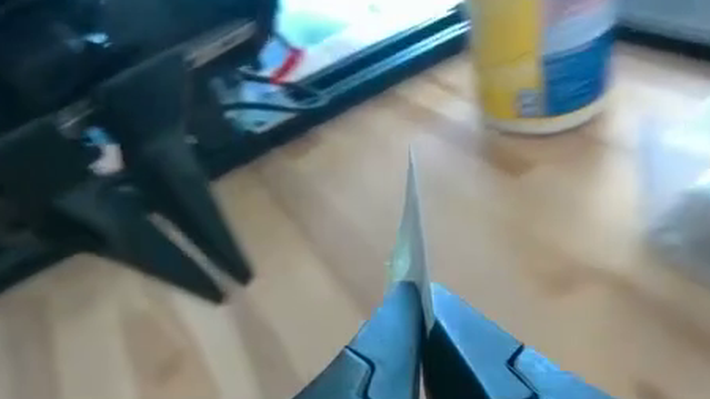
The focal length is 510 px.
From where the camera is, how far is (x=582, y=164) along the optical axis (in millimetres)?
357

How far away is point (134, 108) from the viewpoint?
0.555ft

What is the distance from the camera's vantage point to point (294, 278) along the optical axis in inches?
13.68

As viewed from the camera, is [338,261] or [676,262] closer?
[676,262]

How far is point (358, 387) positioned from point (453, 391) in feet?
0.07

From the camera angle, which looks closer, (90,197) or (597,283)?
(90,197)

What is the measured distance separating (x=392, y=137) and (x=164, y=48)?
28.2 centimetres

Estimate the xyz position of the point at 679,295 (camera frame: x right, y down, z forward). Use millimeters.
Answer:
(170, 50, 257)

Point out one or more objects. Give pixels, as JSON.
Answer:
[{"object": "strip", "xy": [409, 264]}]

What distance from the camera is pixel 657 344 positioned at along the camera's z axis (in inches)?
9.43

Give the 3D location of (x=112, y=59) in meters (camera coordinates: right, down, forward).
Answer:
(-0.080, -0.046, 0.176)

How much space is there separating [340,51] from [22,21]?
0.49 metres

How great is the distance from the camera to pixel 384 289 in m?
0.32

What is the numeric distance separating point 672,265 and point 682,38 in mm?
251

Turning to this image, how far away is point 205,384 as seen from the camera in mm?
298

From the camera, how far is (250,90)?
0.51 meters

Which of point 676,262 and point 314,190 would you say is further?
point 314,190

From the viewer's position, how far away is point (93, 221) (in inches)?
6.29
